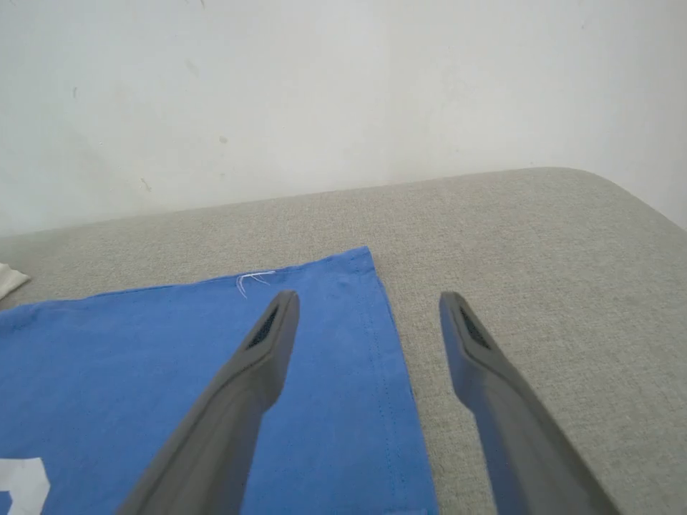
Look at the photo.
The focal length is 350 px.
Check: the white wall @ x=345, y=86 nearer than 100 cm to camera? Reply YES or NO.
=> YES
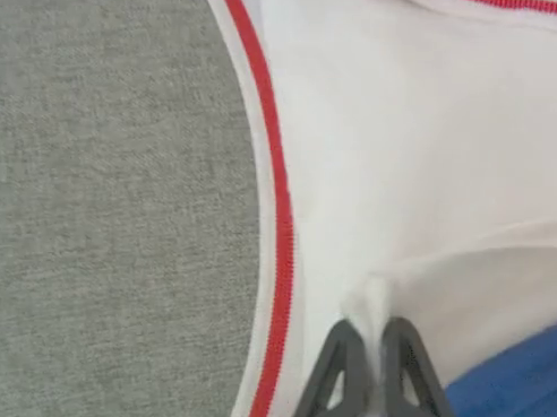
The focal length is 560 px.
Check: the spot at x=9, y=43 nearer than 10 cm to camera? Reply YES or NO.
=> NO
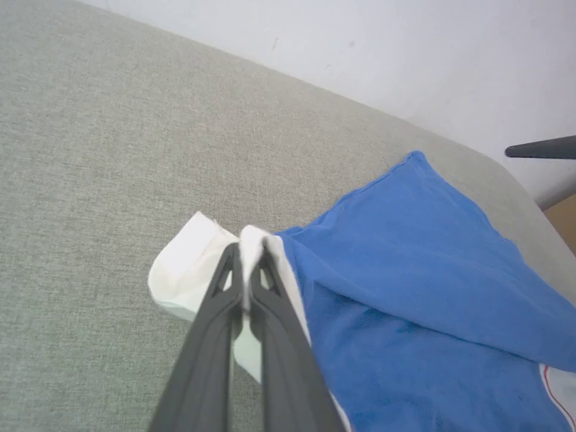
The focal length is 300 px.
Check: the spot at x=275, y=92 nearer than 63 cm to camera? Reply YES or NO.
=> YES
